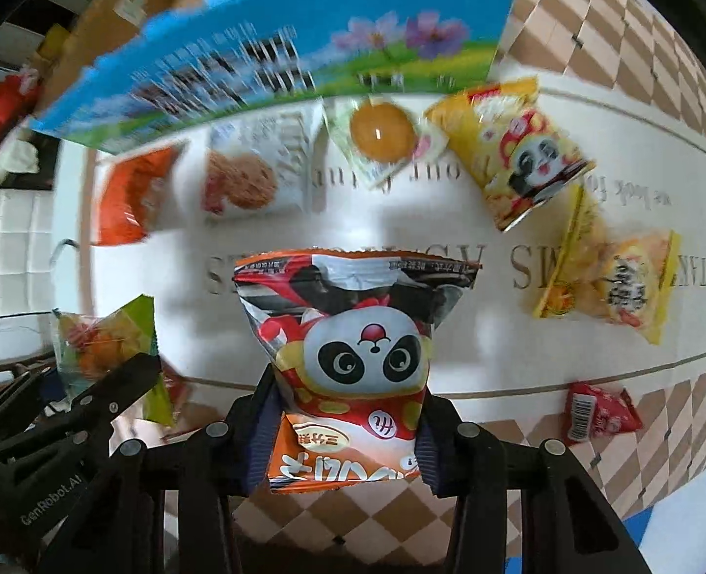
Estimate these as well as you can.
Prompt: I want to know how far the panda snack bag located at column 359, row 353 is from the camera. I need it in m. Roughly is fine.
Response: Around 0.08m.

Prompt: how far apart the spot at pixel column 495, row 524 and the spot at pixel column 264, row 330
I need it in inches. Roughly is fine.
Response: Around 3in.

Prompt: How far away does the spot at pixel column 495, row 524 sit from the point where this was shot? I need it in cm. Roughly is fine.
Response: Around 4cm.

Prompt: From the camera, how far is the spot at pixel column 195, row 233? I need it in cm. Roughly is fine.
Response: Estimated at 20cm.

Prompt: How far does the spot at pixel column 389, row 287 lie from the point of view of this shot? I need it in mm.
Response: I'd say 79mm.

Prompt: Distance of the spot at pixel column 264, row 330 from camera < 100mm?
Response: yes

